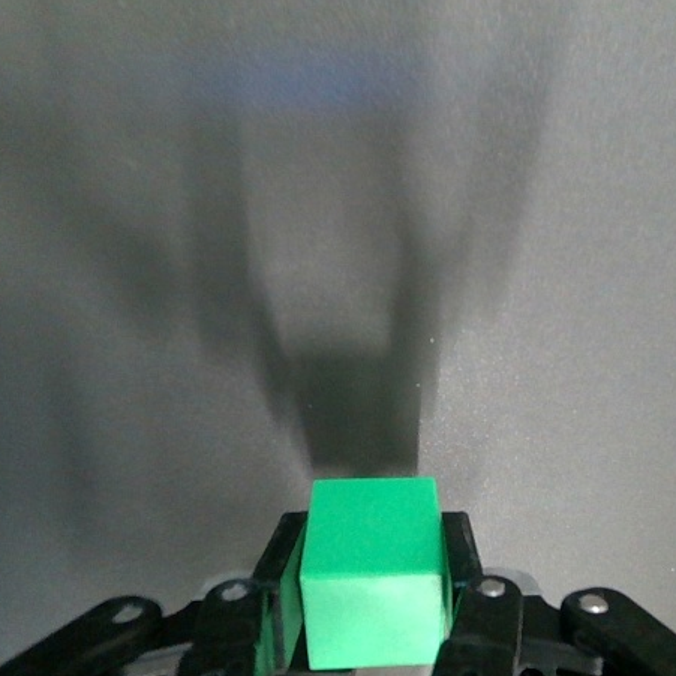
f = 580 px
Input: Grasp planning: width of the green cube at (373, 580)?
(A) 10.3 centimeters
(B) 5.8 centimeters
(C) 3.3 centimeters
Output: C
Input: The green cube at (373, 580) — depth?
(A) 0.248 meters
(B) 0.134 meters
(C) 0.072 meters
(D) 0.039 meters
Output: B
